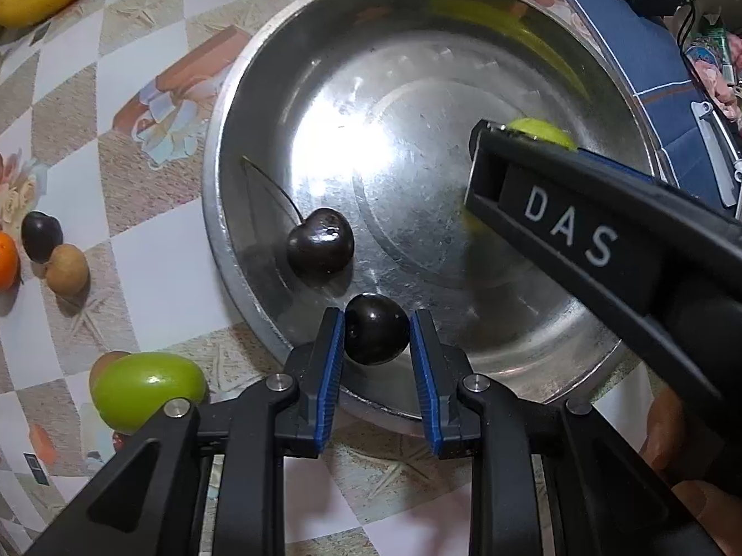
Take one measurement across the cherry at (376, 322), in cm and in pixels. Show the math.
True size ≈ 2.7 cm
Edges: (376, 365), (377, 294)
Size in the image = √((377 - 376)² + (365 - 294)²) = 71 px
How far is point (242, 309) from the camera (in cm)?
11.0
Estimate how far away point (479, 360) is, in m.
0.146
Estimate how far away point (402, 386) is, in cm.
12.8
